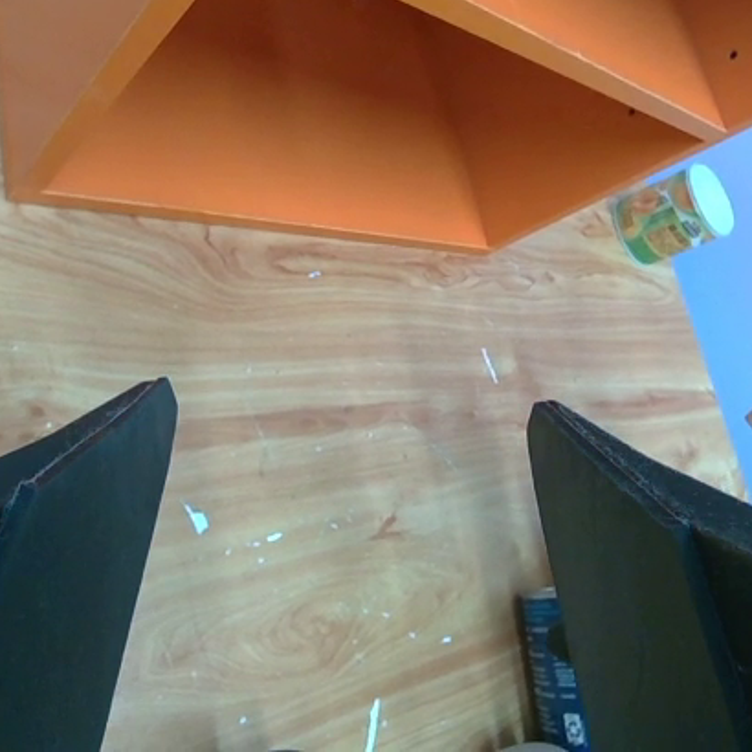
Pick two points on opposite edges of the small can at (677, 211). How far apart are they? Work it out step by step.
Real size ≈ 10.7 cm
Edge pixels: (618, 235), (726, 193)
Size in the image = √((726 - 618)² + (235 - 193)²) = 116 px
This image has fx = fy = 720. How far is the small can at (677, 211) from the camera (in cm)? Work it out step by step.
Distance = focal length × real size / size in the image = 720 × 10.7 / 116 = 66.4 cm
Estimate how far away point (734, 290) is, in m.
0.788
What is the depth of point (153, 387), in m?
0.140
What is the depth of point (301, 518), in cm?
35.9
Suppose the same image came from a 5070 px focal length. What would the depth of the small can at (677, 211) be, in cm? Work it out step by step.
Distance = focal length × real size / size in the image = 5070 × 10.7 / 116 = 467.7 cm
